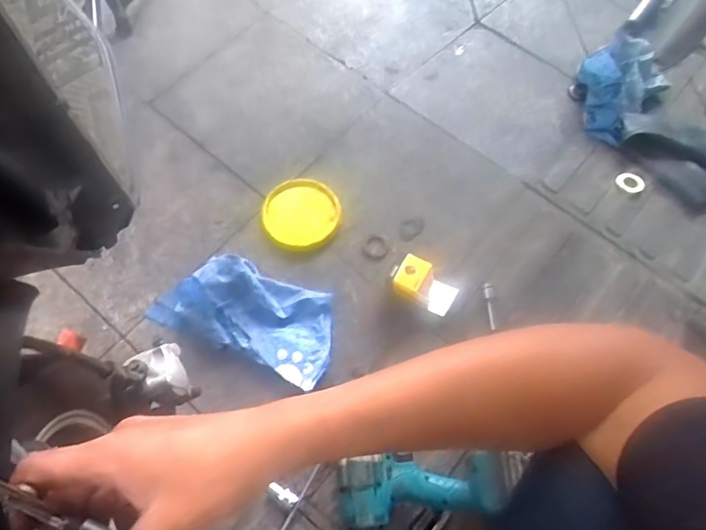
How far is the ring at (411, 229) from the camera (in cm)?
85.8
